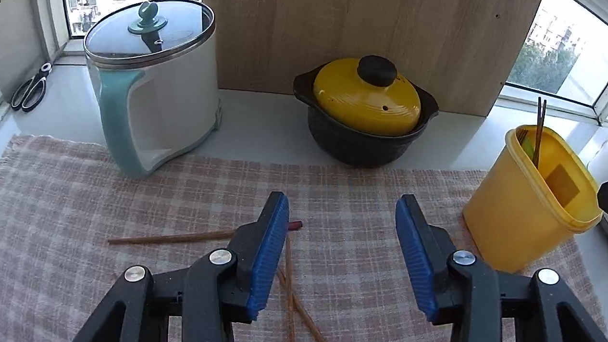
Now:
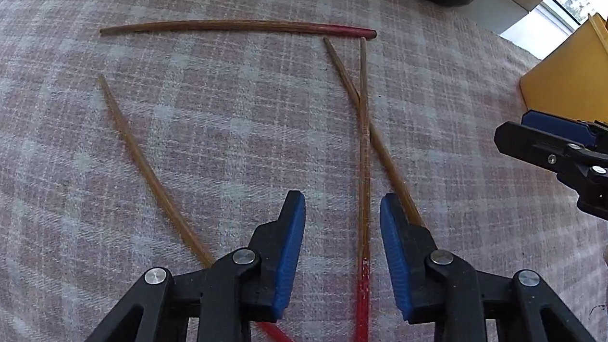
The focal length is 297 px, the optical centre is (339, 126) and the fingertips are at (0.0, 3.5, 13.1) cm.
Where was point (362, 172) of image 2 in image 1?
[290, 334]
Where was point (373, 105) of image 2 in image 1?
[300, 284]
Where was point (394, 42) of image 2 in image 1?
[321, 224]
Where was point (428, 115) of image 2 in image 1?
[350, 281]
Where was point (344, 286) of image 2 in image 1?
out of view
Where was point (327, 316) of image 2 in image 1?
out of view
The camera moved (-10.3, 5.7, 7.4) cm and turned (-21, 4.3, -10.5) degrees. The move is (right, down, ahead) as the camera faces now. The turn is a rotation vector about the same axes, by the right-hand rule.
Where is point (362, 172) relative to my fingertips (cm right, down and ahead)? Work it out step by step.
Same point in image 1: (290, 334)
Lens distortion: too large to triangulate
Depth by eye: about 19.2 cm
Right of the camera = (x - centre x) * depth / focal length = (362 - 339) * 19.2 / 297 = 1.5 cm
Down from the camera = (y - centre y) * depth / focal length = (172 - 126) * 19.2 / 297 = 3.0 cm
Offset = (right, down, depth) - fingertips = (1.5, 3.0, 19.2) - (0.0, 3.5, 13.1) = (1.5, -0.5, 6.1) cm
Between the fingers? no
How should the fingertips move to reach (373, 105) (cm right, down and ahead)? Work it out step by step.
Same point in image 1: (300, 284)
Lens distortion: too large to triangulate
Depth by eye: about 21.8 cm
Right of the camera = (x - centre x) * depth / focal length = (373 - 339) * 21.8 / 297 = 2.5 cm
Down from the camera = (y - centre y) * depth / focal length = (105 - 126) * 21.8 / 297 = -1.5 cm
Offset = (right, down, depth) - fingertips = (2.5, -1.5, 21.8) - (0.0, 3.5, 13.1) = (2.5, -5.0, 8.7) cm
Between the fingers? no
